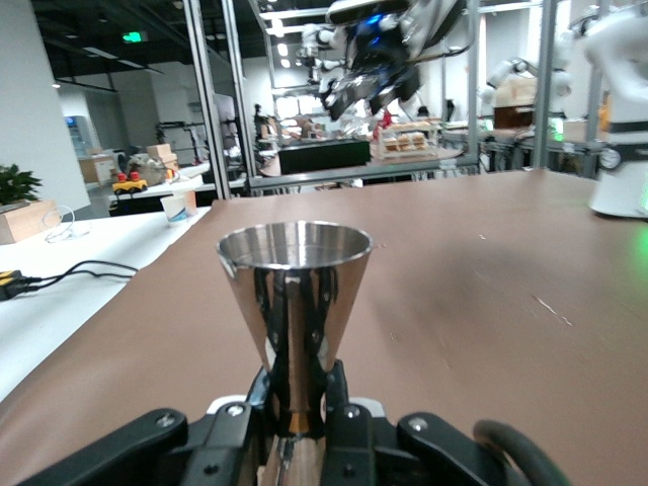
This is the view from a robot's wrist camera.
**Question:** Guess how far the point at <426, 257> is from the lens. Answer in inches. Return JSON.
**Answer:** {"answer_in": 27.3}

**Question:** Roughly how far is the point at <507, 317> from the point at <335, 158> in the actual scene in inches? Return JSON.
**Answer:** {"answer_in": 65.0}

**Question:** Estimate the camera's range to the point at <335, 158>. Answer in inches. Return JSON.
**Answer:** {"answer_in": 79.6}

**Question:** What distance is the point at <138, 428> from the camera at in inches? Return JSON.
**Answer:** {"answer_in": 4.2}

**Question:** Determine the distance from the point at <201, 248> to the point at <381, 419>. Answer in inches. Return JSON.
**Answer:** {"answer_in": 32.2}

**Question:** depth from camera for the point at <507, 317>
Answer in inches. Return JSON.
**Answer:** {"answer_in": 18.6}

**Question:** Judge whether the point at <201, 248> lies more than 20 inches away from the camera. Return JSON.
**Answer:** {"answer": true}

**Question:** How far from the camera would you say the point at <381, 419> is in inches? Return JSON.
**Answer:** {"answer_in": 4.9}

